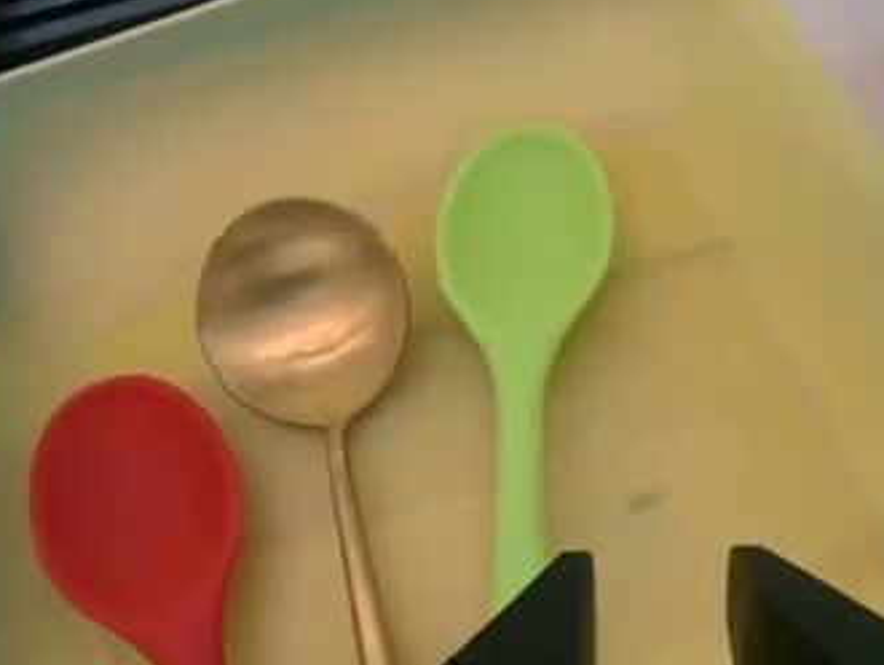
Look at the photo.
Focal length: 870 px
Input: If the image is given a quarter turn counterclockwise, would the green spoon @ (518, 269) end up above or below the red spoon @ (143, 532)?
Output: above
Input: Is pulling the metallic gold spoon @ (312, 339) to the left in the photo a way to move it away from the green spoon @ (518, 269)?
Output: yes
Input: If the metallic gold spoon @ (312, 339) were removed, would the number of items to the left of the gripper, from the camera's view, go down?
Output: yes
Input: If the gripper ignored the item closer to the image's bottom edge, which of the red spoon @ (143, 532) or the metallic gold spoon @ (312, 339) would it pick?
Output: the metallic gold spoon
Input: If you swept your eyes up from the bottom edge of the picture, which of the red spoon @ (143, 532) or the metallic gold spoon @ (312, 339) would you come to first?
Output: the red spoon
